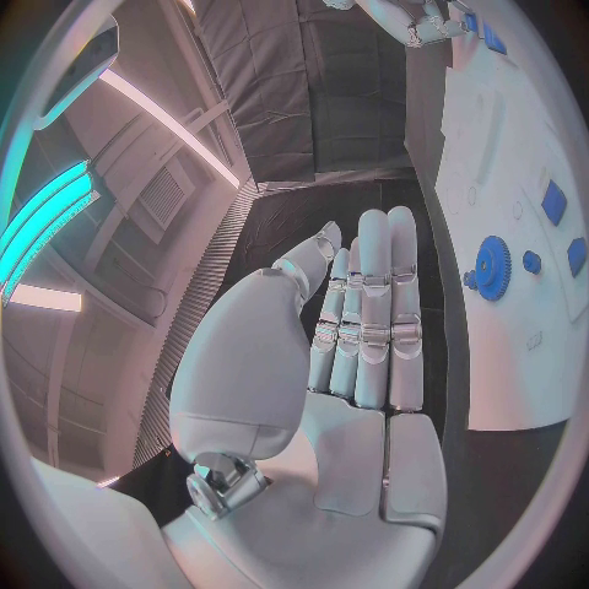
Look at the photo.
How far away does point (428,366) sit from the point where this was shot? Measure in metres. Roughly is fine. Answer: 0.5 meters
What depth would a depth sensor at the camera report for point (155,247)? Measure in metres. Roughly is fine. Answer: 1.5 meters
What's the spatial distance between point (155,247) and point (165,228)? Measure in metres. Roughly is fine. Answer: 0.2 meters
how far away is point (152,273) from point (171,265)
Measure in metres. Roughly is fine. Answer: 0.3 meters
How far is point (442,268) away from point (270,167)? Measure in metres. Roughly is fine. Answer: 1.5 meters
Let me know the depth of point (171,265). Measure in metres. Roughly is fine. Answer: 1.5 meters
